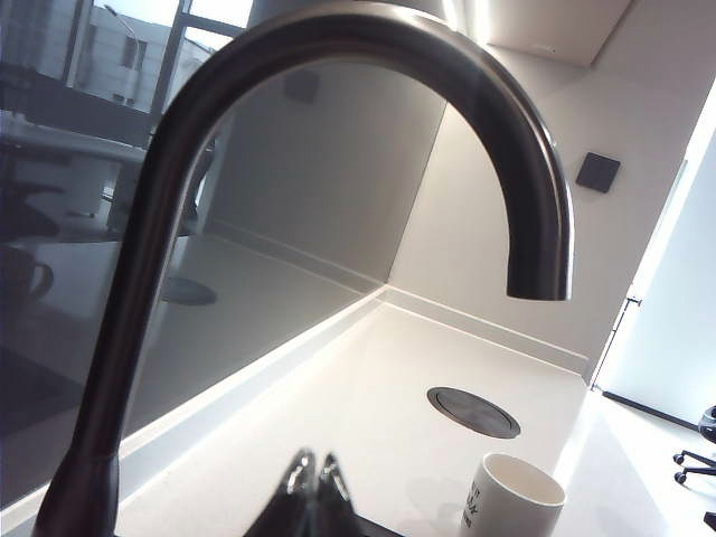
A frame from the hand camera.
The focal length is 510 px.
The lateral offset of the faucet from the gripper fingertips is 0.019 m to the right.
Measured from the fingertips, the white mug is 0.447 m away.
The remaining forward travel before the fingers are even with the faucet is 0.155 m.
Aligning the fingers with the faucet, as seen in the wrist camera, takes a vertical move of 0.062 m up.
